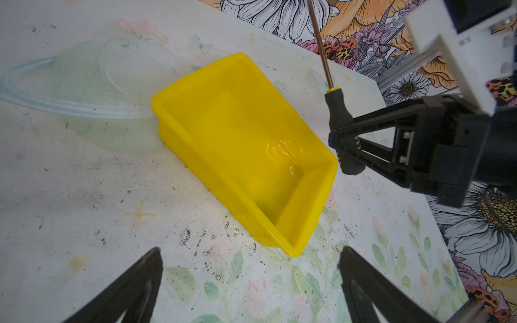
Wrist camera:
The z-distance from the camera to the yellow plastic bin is 12.7 inches.
